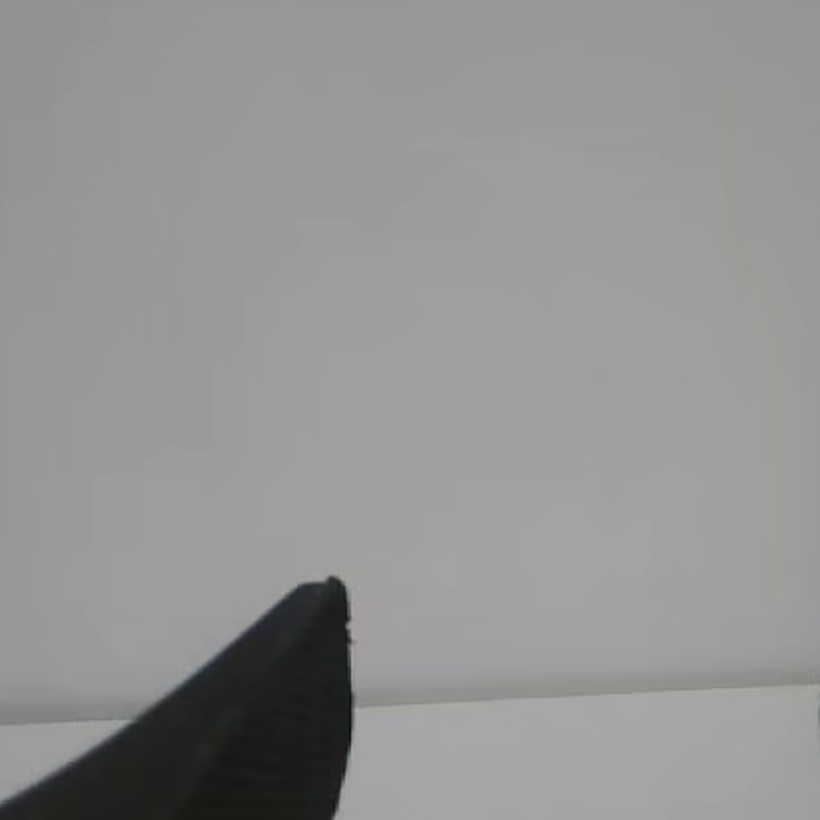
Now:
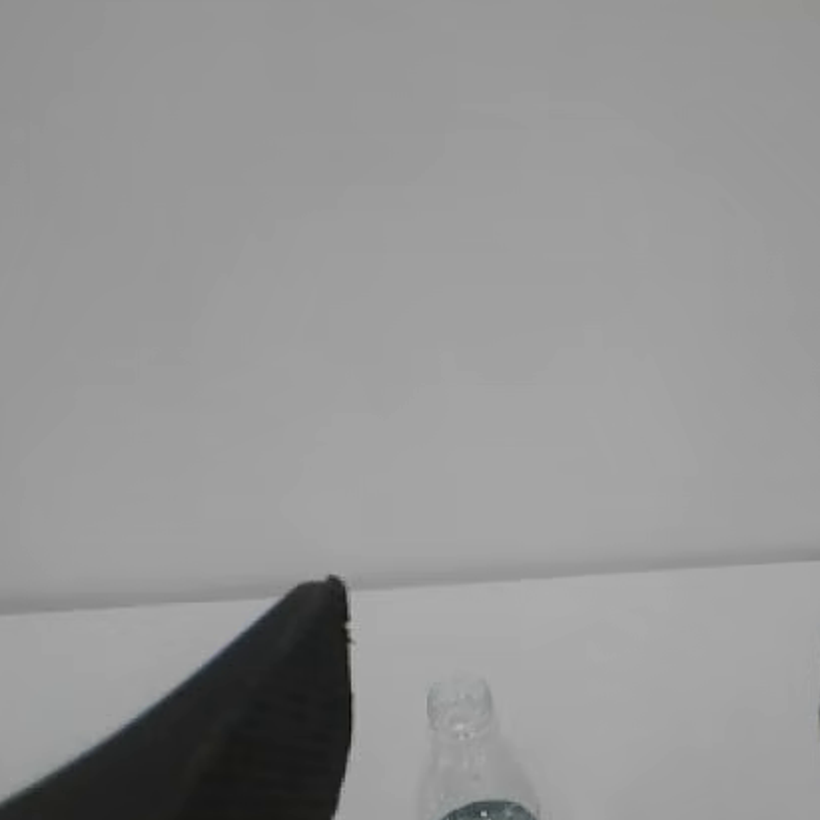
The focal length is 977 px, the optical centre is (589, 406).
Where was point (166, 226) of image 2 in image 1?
[205, 307]
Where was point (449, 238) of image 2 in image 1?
[509, 314]
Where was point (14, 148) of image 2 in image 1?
[47, 227]
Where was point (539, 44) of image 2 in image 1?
[608, 101]
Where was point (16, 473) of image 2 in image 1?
[44, 575]
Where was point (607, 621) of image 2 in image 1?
[686, 745]
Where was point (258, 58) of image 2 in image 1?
[304, 125]
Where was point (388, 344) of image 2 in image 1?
[441, 431]
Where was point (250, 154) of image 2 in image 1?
[295, 228]
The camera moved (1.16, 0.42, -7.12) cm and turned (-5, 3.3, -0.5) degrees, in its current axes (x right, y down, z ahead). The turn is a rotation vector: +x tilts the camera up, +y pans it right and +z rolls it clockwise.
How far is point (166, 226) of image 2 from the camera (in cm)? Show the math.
Same point in image 1: (205, 307)
Lens distortion: small
Corrected for the turn = (205, 307) rotated by (5, -3.3, 0.5) degrees = (134, 212)
Parallax in x = 134 - 166 = -32 px
Pixels from centre = 134 - 589 = -455 px
Depth = (focal length * move right - pixels from centre * move ahead) / parallax = (977 * 1.16 - (-455) * (-7.12)) / (-32) = (1133.32 - 3239.6) / (-32) = -2106.28 / (-32) = 65.8 cm
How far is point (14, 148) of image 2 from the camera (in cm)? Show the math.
Same point in image 1: (47, 227)
Lens distortion: small
Corrected for the turn = (47, 227) rotated by (5, -3.3, 0.5) degrees = (-39, 124)
Parallax in x = -39 - 14 = -53 px
Pixels from centre = -39 - 589 = -628 px
Depth = (focal length * move right - pixels from centre * move ahead) / parallax = (977 * 1.16 - (-628) * (-7.12)) / (-53) = (1133.32 - 4471.36) / (-53) = -3338.04 / (-53) = 63.0 cm
